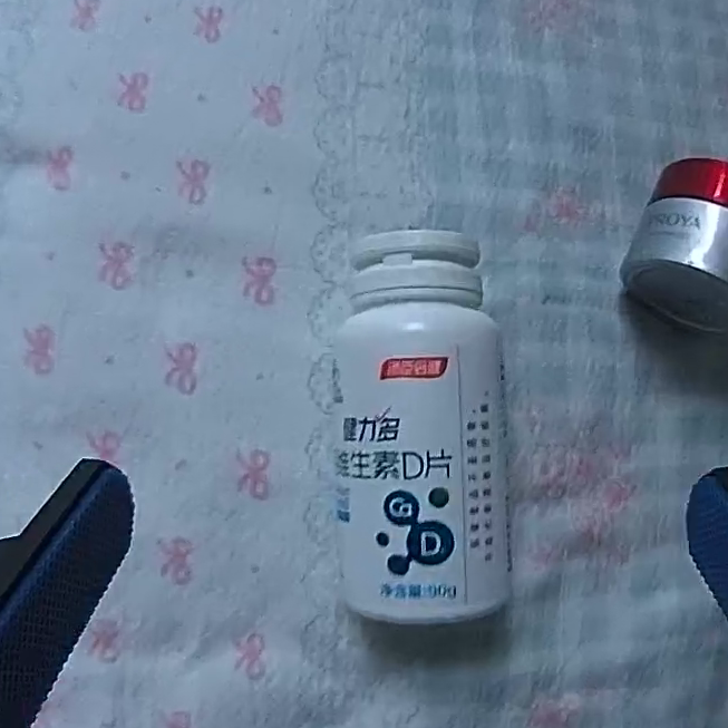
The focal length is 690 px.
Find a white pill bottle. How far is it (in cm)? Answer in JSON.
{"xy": [425, 433], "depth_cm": 16.3}
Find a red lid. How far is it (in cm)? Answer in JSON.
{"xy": [725, 188], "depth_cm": 19.9}
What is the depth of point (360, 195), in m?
0.22
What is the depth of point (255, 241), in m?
0.21
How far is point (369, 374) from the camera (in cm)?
16.9
